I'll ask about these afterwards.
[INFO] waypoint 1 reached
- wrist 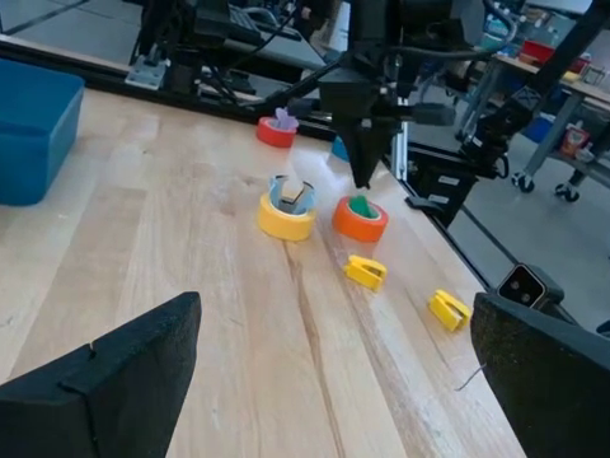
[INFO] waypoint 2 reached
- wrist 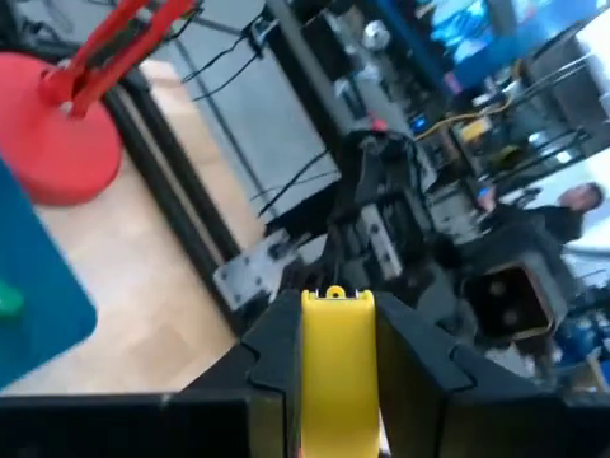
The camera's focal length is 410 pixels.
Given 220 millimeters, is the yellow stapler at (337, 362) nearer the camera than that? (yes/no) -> yes
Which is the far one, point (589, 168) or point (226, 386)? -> point (589, 168)
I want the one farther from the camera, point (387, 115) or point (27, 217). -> point (387, 115)
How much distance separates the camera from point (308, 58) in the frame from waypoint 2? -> 725 millimeters
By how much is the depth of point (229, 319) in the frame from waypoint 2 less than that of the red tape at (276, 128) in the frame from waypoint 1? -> 183 millimeters
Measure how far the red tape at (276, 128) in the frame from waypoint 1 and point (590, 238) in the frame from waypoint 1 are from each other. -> 3414 millimeters
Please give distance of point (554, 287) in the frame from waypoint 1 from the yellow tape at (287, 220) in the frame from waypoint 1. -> 265 millimeters
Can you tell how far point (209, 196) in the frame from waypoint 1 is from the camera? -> 455 millimeters
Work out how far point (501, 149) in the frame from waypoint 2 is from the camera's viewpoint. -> 3566 millimeters
